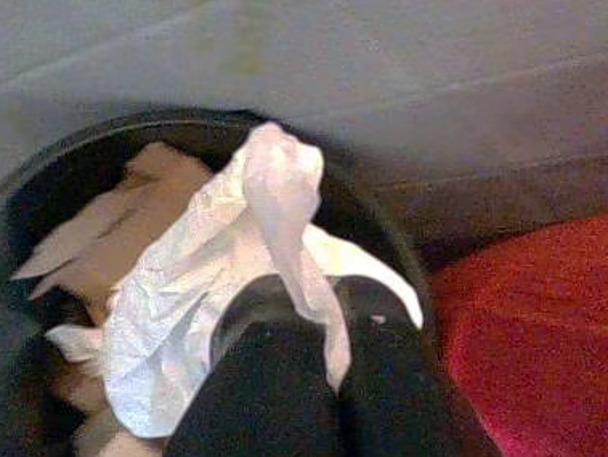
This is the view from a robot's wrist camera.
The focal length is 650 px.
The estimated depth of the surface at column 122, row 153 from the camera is 40 centimeters.
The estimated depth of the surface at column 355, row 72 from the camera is 31 centimeters.
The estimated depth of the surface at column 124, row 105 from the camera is 38 centimeters.
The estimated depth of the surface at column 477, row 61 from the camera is 29 centimeters.
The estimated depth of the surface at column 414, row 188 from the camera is 44 centimeters.
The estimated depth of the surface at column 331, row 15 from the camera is 27 centimeters.
